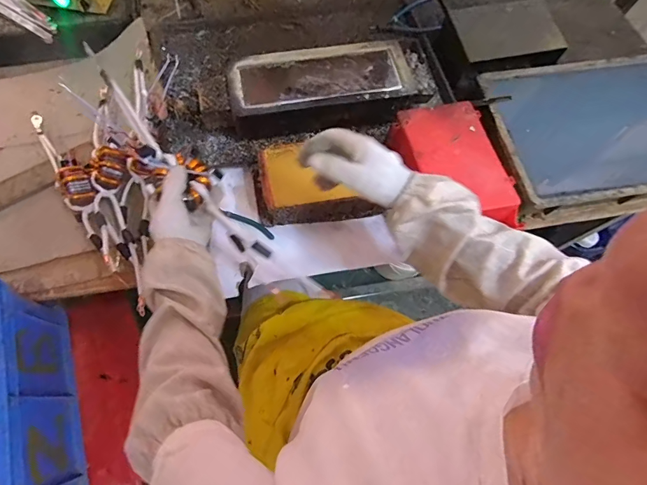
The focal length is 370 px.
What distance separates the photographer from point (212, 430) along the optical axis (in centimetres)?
30.5

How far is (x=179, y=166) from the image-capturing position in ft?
1.626

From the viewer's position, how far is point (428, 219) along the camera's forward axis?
1.434 feet

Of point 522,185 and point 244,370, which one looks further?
point 522,185

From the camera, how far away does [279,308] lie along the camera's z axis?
2.184 feet

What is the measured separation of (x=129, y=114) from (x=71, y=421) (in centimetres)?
49.2

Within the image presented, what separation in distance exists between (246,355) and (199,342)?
255 mm

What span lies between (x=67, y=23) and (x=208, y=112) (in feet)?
1.320

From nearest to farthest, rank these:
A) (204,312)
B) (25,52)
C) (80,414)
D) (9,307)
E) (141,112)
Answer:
(204,312)
(9,307)
(80,414)
(141,112)
(25,52)

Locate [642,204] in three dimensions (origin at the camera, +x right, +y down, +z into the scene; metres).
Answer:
(0.604, -0.072, 0.781)

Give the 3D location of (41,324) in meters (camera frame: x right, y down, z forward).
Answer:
(-0.446, 0.131, 0.541)

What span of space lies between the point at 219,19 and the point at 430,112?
0.577 metres

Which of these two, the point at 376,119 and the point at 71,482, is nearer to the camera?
the point at 71,482

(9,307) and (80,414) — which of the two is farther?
(80,414)

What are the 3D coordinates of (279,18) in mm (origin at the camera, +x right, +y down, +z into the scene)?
(-108, -531, 873)

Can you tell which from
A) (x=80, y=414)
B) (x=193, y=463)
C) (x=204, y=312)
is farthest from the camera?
(x=80, y=414)

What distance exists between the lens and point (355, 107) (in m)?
0.717

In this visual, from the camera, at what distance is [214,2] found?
884mm

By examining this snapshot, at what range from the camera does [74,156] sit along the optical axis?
0.646 m

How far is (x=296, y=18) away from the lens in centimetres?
86.5

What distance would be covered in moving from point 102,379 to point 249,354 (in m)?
0.258

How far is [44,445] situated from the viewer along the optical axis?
19.22 inches

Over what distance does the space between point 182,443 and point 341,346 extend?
290 mm
